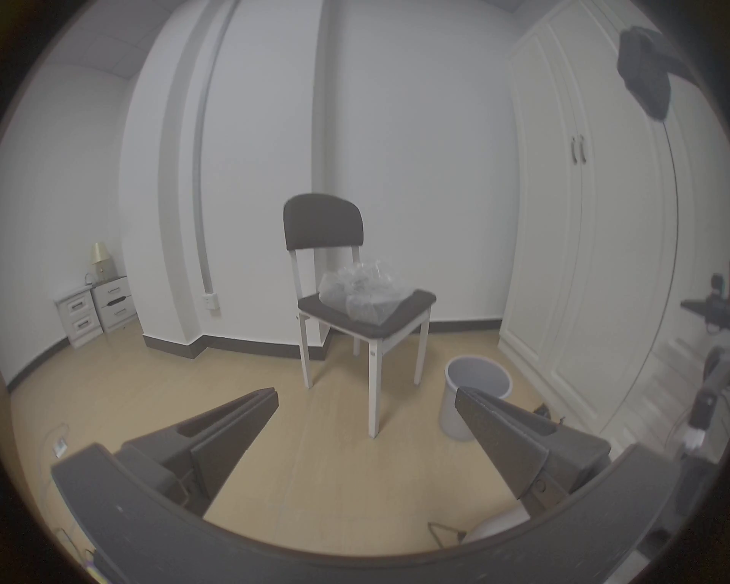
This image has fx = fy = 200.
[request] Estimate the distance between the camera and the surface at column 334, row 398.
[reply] roughly 77.1 centimeters
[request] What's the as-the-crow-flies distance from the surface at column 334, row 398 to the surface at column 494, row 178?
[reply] roughly 148.7 centimeters
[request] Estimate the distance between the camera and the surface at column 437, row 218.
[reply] roughly 106.0 centimeters
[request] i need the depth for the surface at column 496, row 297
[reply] roughly 120.4 centimeters
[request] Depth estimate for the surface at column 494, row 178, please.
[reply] roughly 96.2 centimeters
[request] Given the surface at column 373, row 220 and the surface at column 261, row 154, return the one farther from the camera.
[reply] the surface at column 373, row 220
